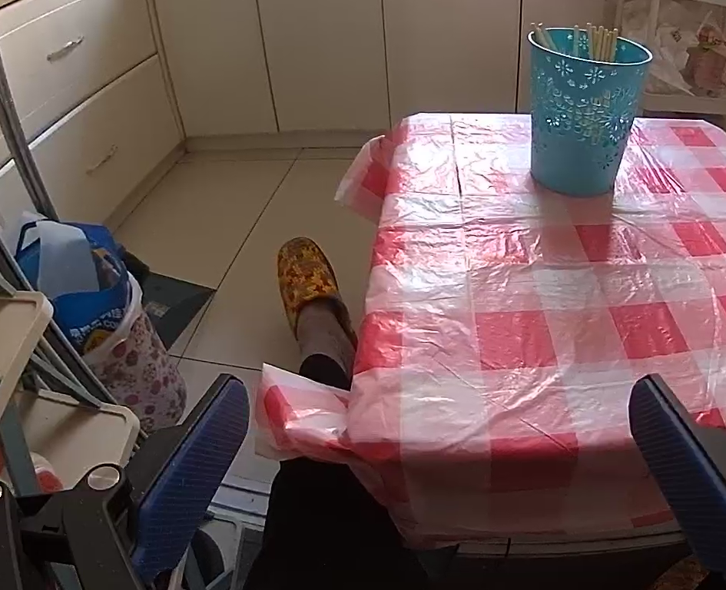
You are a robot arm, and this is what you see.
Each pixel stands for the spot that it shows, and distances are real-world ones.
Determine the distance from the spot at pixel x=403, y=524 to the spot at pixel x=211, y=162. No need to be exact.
approximately 1464 millimeters
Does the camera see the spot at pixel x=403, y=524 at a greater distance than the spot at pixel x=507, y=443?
yep
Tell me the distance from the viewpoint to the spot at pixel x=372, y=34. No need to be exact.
approximately 1174 millimeters
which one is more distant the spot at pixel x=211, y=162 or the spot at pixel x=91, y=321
the spot at pixel x=211, y=162
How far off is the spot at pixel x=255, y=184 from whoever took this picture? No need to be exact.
approximately 1400 millimeters
